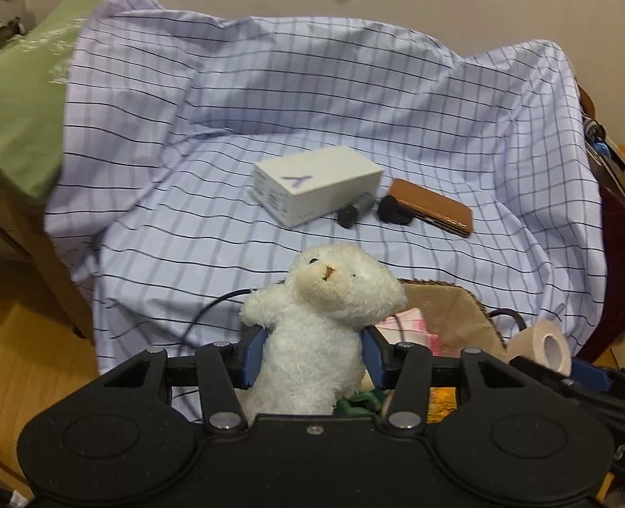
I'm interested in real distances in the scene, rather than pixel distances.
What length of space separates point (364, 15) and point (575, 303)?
658 mm

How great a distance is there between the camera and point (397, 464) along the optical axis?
0.148ft

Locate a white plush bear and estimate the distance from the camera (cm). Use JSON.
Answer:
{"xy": [318, 319], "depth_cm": 13.4}

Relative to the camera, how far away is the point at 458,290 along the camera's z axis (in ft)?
1.073

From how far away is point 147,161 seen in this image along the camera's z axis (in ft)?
1.321

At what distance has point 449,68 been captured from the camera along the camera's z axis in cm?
48.5

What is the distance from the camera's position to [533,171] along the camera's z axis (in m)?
0.444

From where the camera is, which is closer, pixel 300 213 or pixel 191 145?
pixel 300 213

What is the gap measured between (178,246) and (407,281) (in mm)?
274

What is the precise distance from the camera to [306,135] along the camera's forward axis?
1.964ft

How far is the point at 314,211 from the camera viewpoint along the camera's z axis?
396 mm

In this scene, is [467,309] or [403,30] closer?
[467,309]

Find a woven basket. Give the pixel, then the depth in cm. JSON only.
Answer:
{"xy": [447, 307], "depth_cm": 33.3}

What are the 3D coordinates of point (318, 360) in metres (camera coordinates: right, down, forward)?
(0.002, 0.046, 0.126)

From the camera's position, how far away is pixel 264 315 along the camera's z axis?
0.138m

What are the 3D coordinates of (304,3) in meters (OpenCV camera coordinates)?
(-0.018, -0.500, 0.454)

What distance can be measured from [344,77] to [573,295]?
0.573m

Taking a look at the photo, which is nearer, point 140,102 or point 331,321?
point 331,321

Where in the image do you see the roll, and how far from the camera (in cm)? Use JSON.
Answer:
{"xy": [544, 346], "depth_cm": 15.0}

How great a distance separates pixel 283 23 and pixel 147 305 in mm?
541
